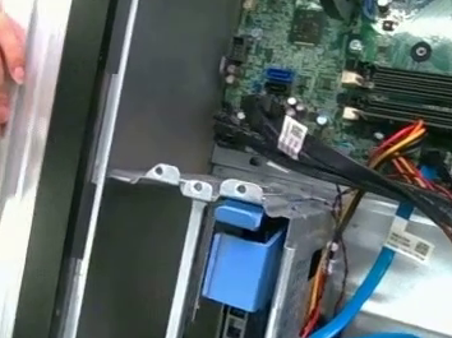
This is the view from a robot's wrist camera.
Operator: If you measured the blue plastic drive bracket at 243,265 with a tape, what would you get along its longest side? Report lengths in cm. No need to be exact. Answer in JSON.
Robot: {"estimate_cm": 4}
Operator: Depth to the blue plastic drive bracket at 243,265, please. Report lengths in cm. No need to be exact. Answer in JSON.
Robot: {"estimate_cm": 19}
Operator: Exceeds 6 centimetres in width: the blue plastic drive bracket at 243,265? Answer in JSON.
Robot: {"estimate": false}
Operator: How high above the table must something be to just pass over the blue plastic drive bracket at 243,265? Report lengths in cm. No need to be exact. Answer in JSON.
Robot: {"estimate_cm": 16}
